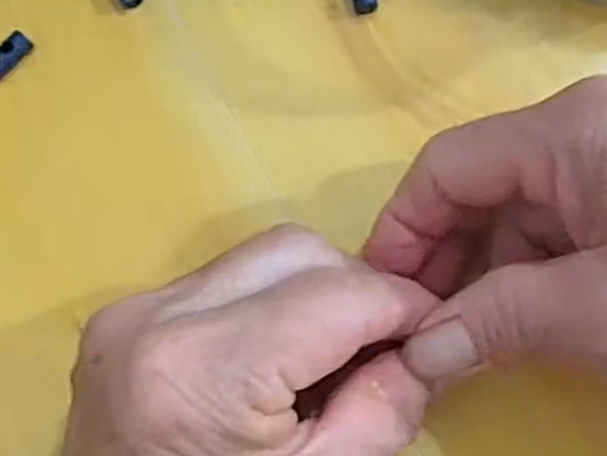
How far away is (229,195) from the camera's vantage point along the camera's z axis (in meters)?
0.246

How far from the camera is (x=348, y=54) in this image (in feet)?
0.830

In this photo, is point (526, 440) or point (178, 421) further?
point (526, 440)

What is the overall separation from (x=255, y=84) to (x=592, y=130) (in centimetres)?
12.4

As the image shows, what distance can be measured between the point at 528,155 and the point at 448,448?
0.303ft

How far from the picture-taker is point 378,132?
244 mm

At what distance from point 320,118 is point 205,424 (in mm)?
118

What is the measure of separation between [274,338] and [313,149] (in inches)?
3.60

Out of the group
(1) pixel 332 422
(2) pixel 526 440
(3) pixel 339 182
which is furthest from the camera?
(3) pixel 339 182

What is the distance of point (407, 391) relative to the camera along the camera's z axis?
0.649 ft

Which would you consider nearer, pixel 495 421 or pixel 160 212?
pixel 495 421

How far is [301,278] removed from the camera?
0.185m

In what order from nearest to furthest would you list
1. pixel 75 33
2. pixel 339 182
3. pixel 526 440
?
pixel 526 440
pixel 339 182
pixel 75 33

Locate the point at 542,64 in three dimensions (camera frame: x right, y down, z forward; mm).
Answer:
(77, -53, 241)

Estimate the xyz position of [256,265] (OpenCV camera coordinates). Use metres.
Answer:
(-0.011, 0.009, 0.188)

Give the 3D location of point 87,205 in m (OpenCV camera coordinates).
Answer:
(-0.067, -0.007, 0.250)

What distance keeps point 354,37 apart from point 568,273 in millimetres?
118

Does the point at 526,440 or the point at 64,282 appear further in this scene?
the point at 64,282

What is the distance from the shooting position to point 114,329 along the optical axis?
0.170 metres

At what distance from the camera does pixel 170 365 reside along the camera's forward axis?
0.518ft

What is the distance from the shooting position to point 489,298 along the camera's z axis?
7.45 inches

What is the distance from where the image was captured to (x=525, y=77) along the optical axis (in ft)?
0.791

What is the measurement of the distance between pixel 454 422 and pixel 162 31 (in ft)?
0.516
